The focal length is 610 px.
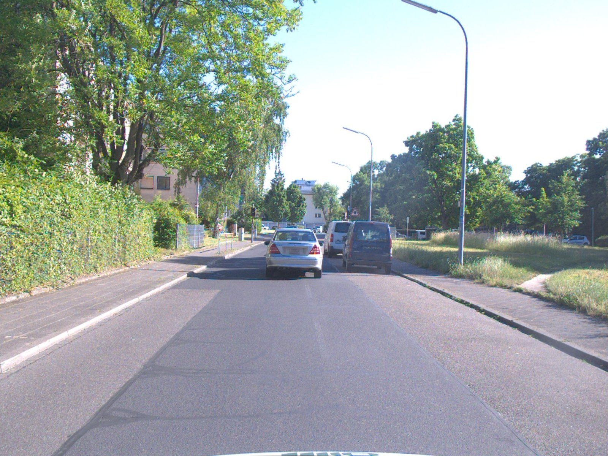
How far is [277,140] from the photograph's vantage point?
49.1 m

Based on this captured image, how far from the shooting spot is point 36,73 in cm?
1603

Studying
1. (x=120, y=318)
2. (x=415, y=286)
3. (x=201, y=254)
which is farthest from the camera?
(x=201, y=254)

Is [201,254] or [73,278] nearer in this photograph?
[73,278]

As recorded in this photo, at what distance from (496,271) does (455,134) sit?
49.9 metres

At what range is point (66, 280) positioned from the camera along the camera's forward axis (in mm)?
13778

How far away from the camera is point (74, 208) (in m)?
14.3

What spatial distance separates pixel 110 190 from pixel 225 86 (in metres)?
6.42

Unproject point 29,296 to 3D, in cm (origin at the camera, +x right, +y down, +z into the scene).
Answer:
(-520, 123, 1160)

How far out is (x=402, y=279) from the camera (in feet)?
62.5

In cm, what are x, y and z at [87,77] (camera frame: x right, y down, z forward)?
(-832, -550, 2345)

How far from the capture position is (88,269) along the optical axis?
51.0 ft

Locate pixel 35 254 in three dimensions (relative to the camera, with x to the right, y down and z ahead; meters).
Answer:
(-5.41, 0.52, 12.28)

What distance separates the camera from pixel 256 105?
856 inches

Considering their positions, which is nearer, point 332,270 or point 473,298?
point 473,298

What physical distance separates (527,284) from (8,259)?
12752 millimetres

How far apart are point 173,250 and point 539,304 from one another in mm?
18301

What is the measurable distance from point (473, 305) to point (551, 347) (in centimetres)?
471

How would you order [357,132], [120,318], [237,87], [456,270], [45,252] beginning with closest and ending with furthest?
[120,318], [45,252], [456,270], [237,87], [357,132]

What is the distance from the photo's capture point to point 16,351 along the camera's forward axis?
708 centimetres

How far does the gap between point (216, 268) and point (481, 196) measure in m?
40.3

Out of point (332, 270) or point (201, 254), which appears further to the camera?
point (201, 254)

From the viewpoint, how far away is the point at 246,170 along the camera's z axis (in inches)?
1893
